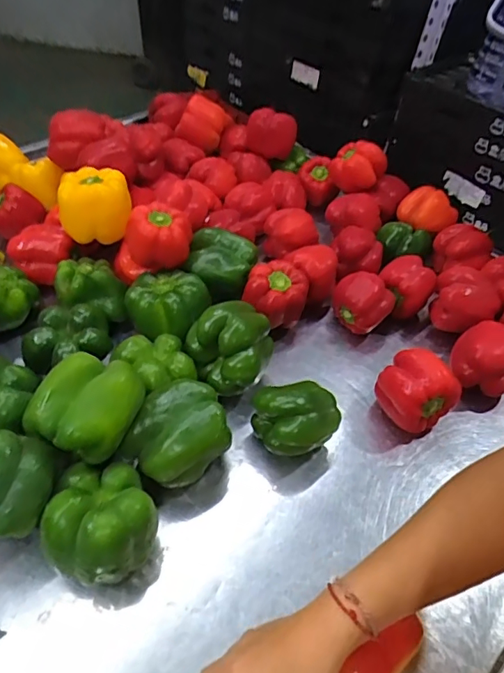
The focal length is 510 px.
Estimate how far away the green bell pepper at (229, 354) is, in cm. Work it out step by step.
Endpoints: (263, 314), (203, 380)
Real span ≈ 11.0 cm
Span in the image = √((263 - 203)² + (380 - 314)²) = 89 px
Depth = focal length × real span / span in the image = 510 × 11.0 / 89 = 63.0 cm
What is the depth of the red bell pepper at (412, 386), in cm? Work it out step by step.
Endpoints: (388, 417), (444, 361)
Real span ≈ 9.6 cm
Span in the image = √((444 - 388)² + (417 - 361)²) = 79 px
Depth = focal length × real span / span in the image = 510 × 9.6 / 79 = 62.0 cm
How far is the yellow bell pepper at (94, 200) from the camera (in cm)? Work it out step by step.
Endpoints: (89, 166), (89, 243)
Real span ≈ 10.9 cm
Span in the image = 243 - 166 = 77 px
Depth = focal length × real span / span in the image = 510 × 10.9 / 77 = 72.2 cm
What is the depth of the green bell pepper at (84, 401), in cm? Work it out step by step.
Endpoints: (123, 361), (75, 455)
Real span ≈ 10.1 cm
Span in the image = √((123 - 75)² + (455 - 361)²) = 106 px
Depth = focal length × real span / span in the image = 510 × 10.1 / 106 = 48.6 cm
